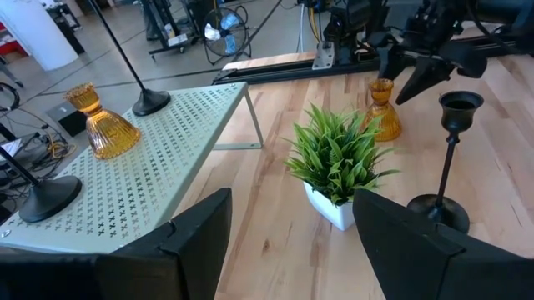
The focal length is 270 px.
Looking at this frame, should the TCP go left to align with the tall black thin-stemmed holder @ 460,103?
Nope.
How far to the left or right of where the gripper is pointing is the white pot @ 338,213? (Unit: millimeters)
I'd say 70 millimeters to the right.
Quick one: depth of the white pot? (Unit: millimeters)
317 millimeters from the camera.
